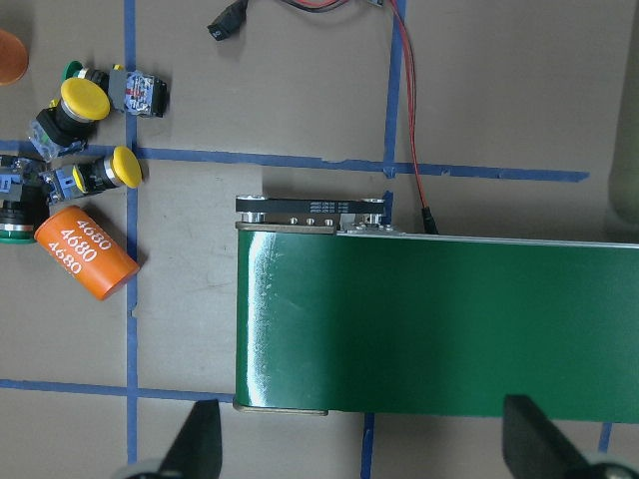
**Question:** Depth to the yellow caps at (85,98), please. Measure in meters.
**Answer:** 0.374 m from the camera.

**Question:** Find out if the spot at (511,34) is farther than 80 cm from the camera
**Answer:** Nope.

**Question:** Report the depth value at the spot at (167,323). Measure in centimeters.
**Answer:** 45.3 cm, roughly.

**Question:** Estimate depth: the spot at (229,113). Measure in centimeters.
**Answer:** Maybe 42.2 cm.

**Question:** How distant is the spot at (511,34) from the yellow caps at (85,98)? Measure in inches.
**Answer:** About 14.4 in, straight-line.

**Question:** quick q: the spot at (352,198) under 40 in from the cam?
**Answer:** Yep.

